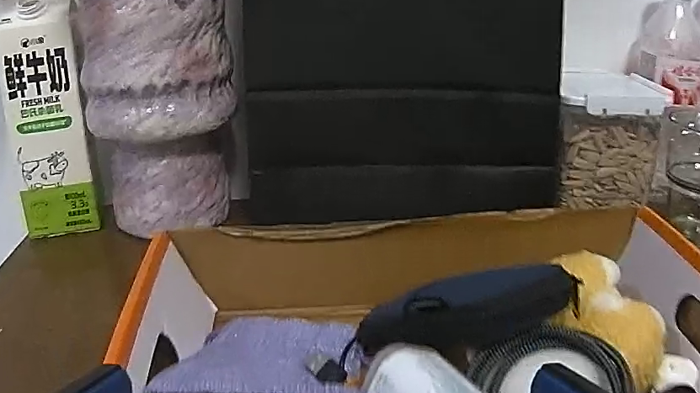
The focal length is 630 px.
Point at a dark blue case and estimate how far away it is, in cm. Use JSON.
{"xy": [473, 304], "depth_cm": 28.5}
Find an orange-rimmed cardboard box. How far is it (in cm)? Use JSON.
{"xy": [136, 300], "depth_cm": 31.3}
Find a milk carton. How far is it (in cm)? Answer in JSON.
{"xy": [44, 114], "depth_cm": 51.3}
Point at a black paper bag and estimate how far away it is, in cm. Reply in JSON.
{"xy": [402, 30], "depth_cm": 47.8}
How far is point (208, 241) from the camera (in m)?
0.40
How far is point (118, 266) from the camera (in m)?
0.50
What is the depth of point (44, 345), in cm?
40.0
